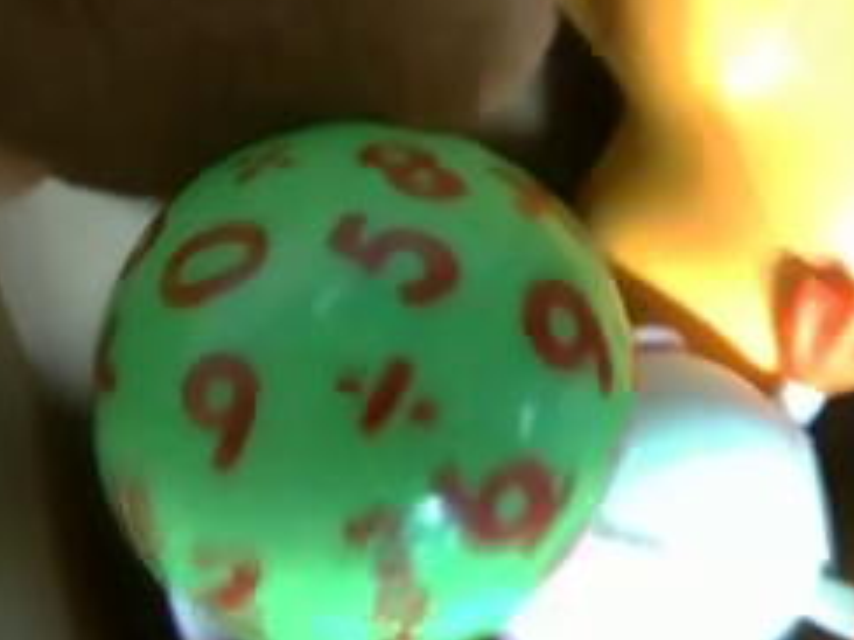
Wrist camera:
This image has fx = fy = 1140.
> Scanning the photo from the right edge inward, does the white toy at column 691, row 585 show up later than the green ball?
no
> If the photo were flipped upside down, which of the yellow toy at column 799, row 201 or the green ball would end up nearer the bottom edge?
the yellow toy
> If detections are sorted by top-left-origin y in ascending order, which comes first, the yellow toy at column 799, row 201 or the green ball?
the yellow toy
> On the horizontal interval spanning the centers of the green ball and the yellow toy at column 799, row 201, which end, right or left, is the yellow toy at column 799, row 201 at?
right
